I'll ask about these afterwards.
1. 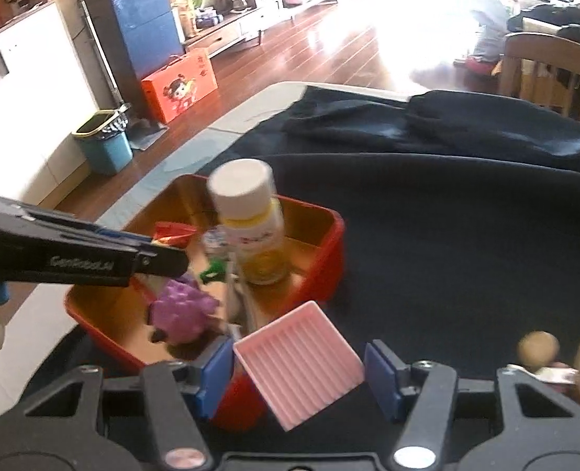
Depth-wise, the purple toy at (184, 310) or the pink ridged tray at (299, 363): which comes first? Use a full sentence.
Looking at the purple toy at (184, 310) and the pink ridged tray at (299, 363), the camera sits closer to the pink ridged tray.
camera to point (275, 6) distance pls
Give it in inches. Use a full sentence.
From the lens, point (275, 6) is about 115.8 inches away.
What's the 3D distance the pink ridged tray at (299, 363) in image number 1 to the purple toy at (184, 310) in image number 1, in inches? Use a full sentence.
Going straight from the pink ridged tray at (299, 363) in image number 1 to the purple toy at (184, 310) in image number 1 covers 6.8 inches.
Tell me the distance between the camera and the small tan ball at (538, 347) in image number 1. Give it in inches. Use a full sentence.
Seen from the camera, the small tan ball at (538, 347) in image number 1 lies at a depth of 9.4 inches.
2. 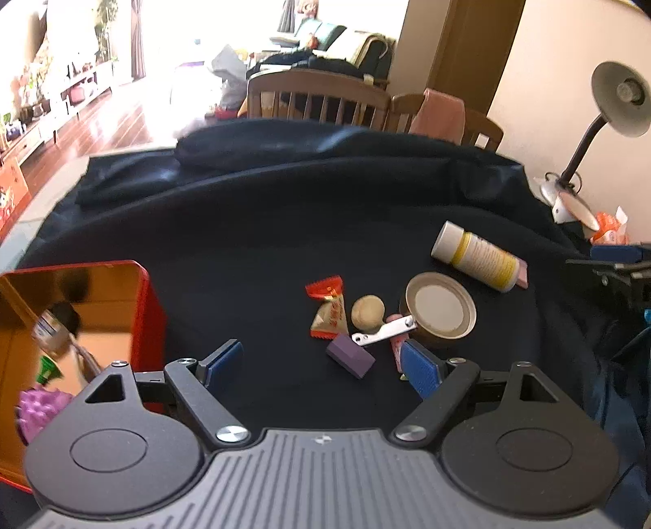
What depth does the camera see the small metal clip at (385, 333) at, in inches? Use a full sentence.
Along the camera's viewing axis, the small metal clip at (385, 333) is 9.9 inches out.
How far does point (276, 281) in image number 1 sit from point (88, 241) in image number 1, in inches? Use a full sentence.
Measured point to point, point (88, 241) in image number 1 and point (276, 281) in image number 1 are 8.0 inches apart.
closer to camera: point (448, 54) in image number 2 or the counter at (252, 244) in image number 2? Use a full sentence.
Of point (448, 54) in image number 2 and the counter at (252, 244) in image number 2, the camera is closer to the counter at (252, 244) in image number 2.
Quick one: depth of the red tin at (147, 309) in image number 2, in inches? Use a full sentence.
The red tin at (147, 309) in image number 2 is at a depth of 7.7 inches.
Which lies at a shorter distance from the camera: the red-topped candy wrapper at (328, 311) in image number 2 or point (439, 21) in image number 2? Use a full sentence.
The red-topped candy wrapper at (328, 311) in image number 2 and point (439, 21) in image number 2 differ in depth, and the closer of them is the red-topped candy wrapper at (328, 311) in image number 2.
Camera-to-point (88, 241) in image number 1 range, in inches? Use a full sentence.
Judging by eye, point (88, 241) in image number 1 is 6.1 inches from the camera.
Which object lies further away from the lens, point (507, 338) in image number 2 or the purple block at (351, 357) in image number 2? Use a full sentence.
Of the pair point (507, 338) in image number 2 and the purple block at (351, 357) in image number 2, the one farther out is point (507, 338) in image number 2.
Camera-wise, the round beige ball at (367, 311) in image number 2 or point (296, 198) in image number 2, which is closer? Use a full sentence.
Between the round beige ball at (367, 311) in image number 2 and point (296, 198) in image number 2, the one more in the foreground is the round beige ball at (367, 311) in image number 2.
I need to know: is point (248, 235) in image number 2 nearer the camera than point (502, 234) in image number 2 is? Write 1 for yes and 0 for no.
1
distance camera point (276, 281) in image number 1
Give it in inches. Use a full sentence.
The z-distance from the camera to point (276, 281) in image number 1 is 13.3 inches.
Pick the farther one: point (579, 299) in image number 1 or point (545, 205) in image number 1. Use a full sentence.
In terms of distance to the camera, between point (579, 299) in image number 1 and point (545, 205) in image number 1 the larger belongs to point (545, 205) in image number 1.
